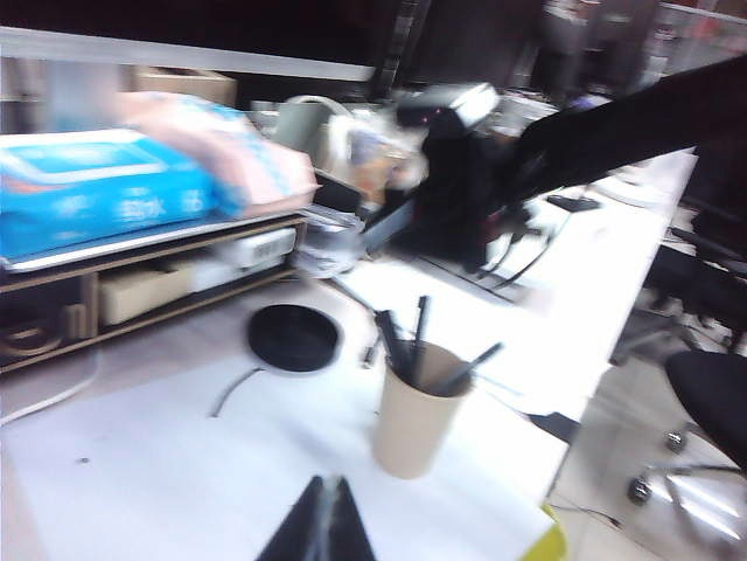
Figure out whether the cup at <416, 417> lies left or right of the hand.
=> Right
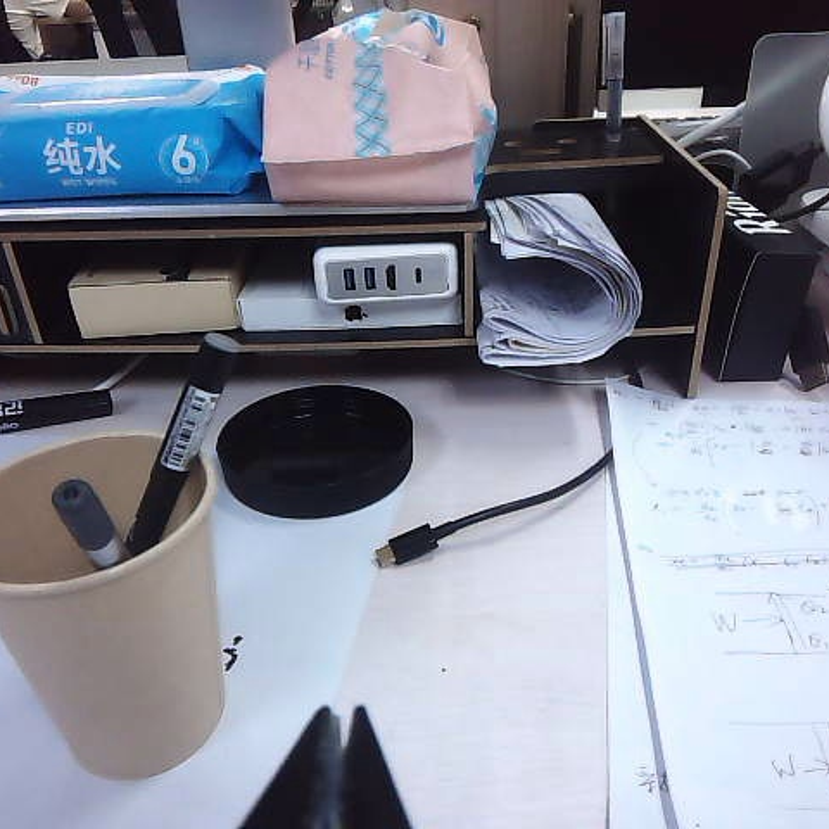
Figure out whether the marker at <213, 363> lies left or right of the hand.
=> Left
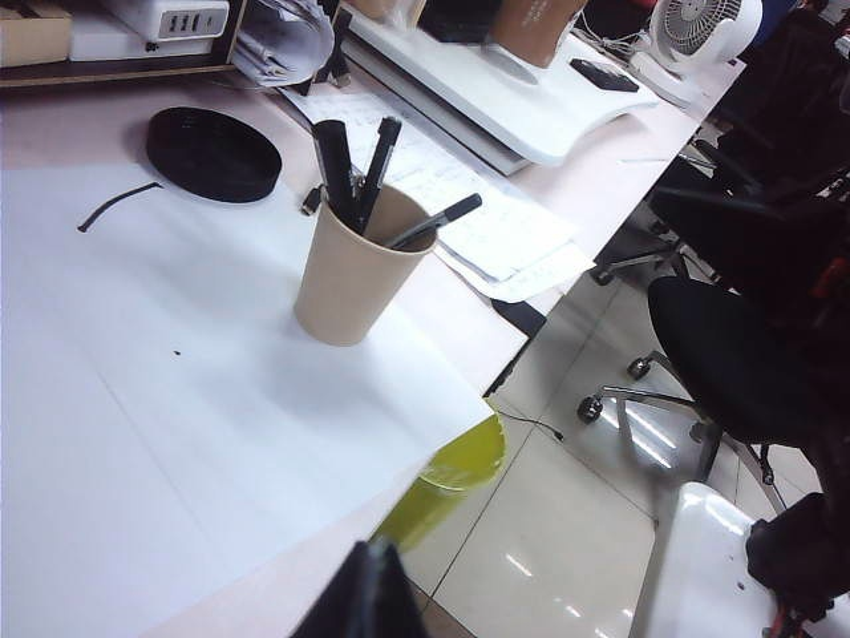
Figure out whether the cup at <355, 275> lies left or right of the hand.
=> Left
